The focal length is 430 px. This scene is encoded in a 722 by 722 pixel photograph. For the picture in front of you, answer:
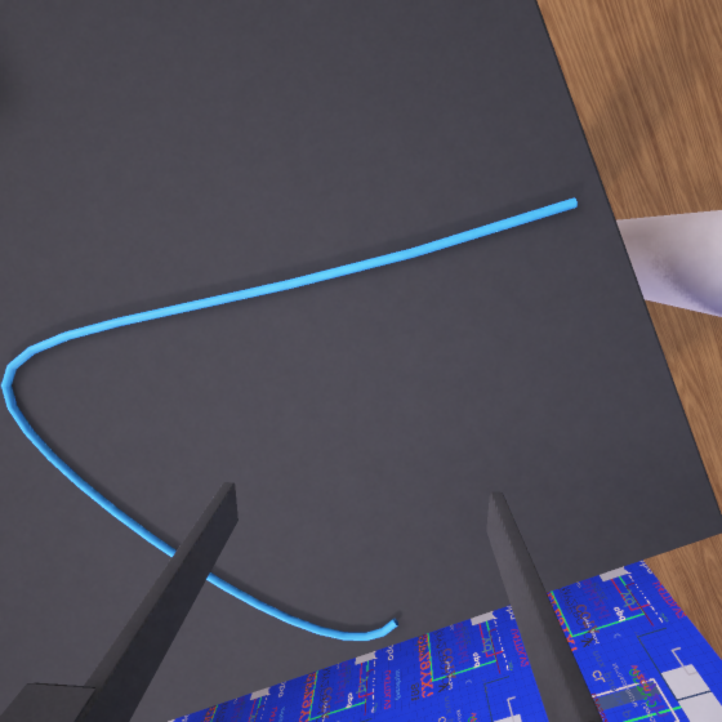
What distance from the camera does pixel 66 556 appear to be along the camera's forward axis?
31.6 centimetres

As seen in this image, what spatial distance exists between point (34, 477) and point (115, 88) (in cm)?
25.7

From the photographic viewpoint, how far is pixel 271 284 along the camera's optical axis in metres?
0.25

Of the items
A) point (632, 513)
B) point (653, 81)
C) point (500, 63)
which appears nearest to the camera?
point (500, 63)

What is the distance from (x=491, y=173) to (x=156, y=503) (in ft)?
0.98

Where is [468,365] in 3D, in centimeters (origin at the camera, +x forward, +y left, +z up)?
(25.6, -6.4, -0.3)

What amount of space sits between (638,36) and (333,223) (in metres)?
0.93

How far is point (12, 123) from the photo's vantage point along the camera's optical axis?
0.779 feet

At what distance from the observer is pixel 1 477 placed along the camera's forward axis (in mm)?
301

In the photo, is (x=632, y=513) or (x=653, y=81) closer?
(x=632, y=513)

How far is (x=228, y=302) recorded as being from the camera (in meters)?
0.26

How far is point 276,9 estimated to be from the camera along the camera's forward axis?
0.21 m

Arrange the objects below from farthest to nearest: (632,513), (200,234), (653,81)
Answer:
(653,81), (632,513), (200,234)

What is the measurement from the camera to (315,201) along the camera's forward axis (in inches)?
9.35

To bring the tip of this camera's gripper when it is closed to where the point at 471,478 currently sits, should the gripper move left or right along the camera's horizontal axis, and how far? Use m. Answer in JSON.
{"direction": "right", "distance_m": 0.071}

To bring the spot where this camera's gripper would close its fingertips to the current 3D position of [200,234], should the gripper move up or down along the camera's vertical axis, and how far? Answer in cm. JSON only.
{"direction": "up", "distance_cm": 12.8}

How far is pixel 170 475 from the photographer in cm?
29.1

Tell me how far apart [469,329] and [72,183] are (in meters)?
0.24

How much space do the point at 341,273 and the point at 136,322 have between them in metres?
0.13

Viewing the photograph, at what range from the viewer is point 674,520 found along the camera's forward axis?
274 millimetres

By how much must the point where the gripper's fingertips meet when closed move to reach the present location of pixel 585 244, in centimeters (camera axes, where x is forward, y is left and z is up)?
(7.3, -12.3, 11.8)

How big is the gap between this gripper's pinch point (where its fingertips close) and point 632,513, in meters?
0.21

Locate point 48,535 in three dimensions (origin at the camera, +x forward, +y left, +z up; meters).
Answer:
(0.312, 0.227, -0.127)

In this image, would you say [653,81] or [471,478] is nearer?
[471,478]

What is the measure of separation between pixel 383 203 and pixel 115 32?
163 millimetres

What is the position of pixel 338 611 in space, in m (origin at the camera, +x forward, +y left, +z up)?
(0.312, 0.016, -0.182)
